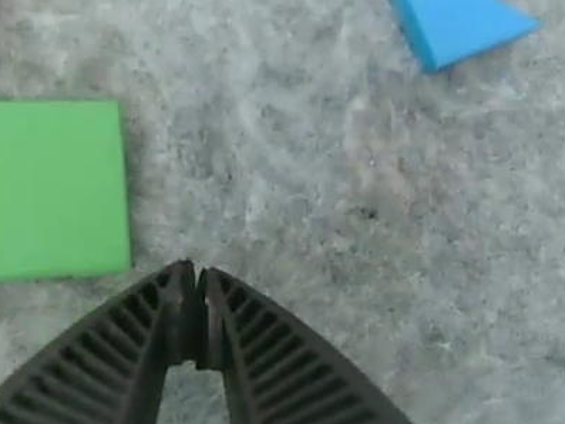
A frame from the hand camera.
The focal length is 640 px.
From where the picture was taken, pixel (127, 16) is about 14.7 centimetres away.
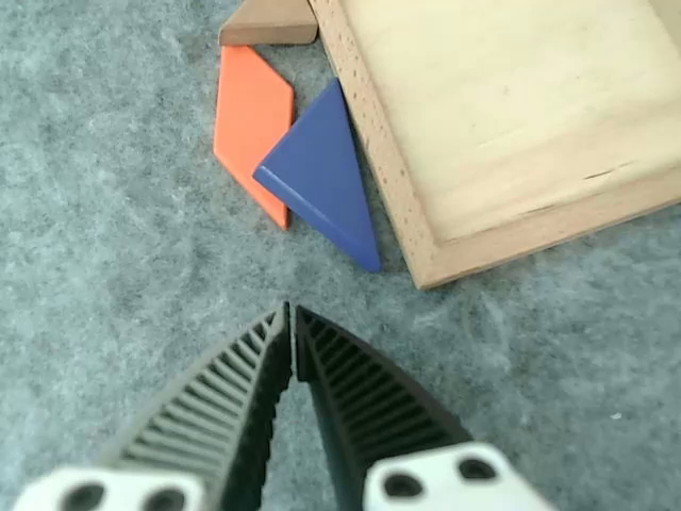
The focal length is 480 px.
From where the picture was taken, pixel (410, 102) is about 14.3 centimetres away.
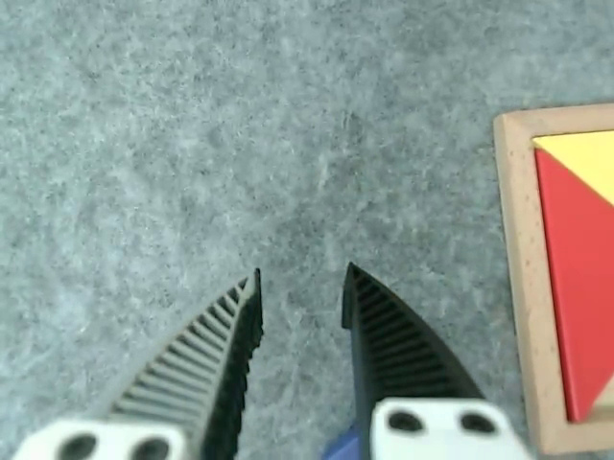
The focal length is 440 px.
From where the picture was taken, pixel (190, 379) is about 8.7 centimetres away.
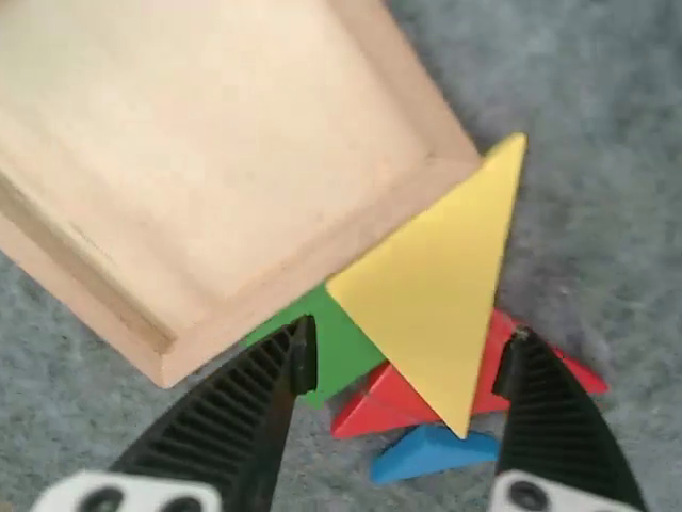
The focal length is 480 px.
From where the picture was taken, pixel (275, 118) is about 13.9 centimetres away.
